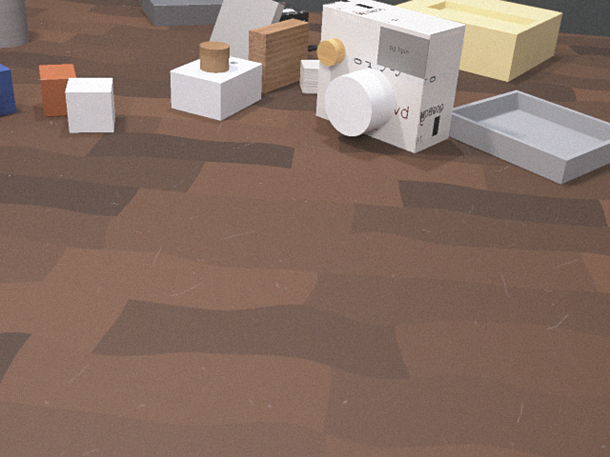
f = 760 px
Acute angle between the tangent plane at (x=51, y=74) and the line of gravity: 89 deg
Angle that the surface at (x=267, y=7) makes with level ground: 68 deg
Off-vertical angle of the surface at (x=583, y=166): 0 deg
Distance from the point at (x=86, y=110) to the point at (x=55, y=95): 4 centimetres
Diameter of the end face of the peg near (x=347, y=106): 5 centimetres
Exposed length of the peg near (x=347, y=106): 3 centimetres
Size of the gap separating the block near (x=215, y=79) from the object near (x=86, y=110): 5 centimetres
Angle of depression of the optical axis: 29 deg
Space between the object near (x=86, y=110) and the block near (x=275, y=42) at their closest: 14 centimetres
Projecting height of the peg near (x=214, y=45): 2 centimetres
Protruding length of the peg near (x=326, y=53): 1 centimetre
